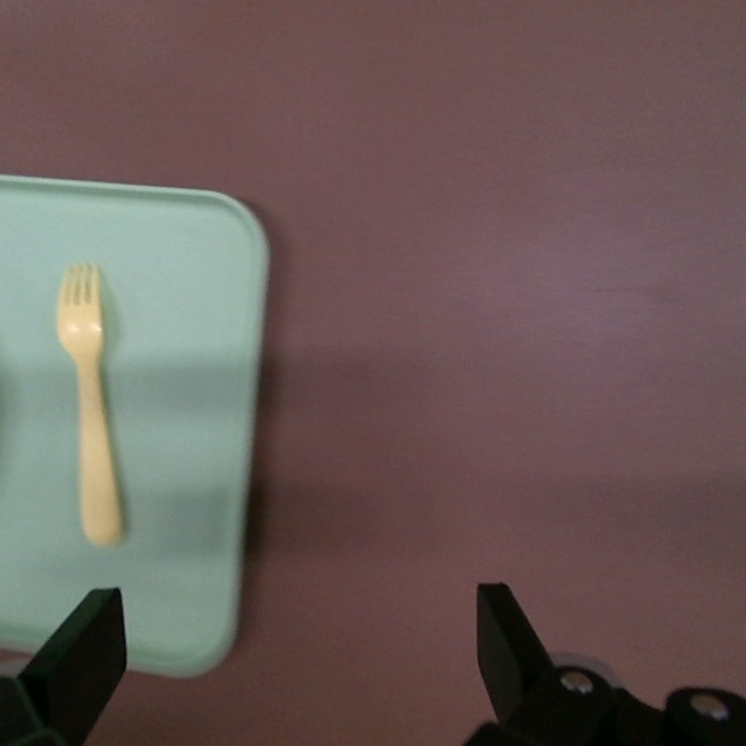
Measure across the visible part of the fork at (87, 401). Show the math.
Physical size ≈ 15.0 cm
Edge pixels: (75, 265), (101, 545)
Apparent size = √((101 - 75)² + (545 - 265)²) = 281 px
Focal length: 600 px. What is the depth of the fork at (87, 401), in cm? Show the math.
Depth = focal length · physical size / apparent size = 600 · 15.0 / 281 = 32.0 cm
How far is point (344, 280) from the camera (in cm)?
30.5
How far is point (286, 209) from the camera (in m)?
0.307
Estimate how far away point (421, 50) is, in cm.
29.8
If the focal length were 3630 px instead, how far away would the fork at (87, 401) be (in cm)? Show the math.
Depth = focal length · physical size / apparent size = 3630 · 15.0 / 281 = 193.8 cm
